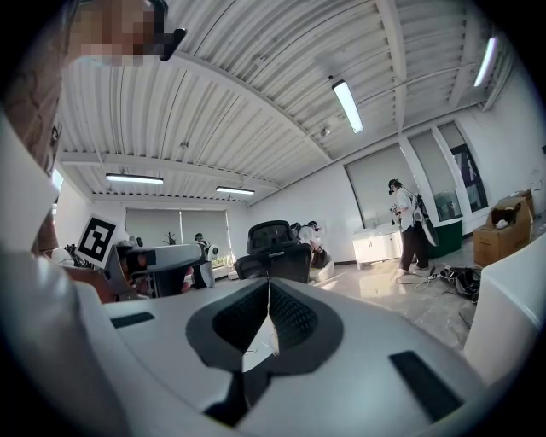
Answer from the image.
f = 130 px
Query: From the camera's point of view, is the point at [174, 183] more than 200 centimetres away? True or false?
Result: true
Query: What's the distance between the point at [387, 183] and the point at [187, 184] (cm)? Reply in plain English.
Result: distance from the point at [387, 183] to the point at [187, 184] is roughly 514.6 centimetres
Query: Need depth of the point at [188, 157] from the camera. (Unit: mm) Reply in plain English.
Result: The distance between the lens and the point at [188, 157] is 2162 millimetres.
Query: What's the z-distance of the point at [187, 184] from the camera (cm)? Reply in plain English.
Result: The range from the camera to the point at [187, 184] is 310.9 centimetres.
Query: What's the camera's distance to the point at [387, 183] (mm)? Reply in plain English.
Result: The point at [387, 183] is at a depth of 2442 millimetres.
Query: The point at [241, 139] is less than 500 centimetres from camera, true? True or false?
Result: true
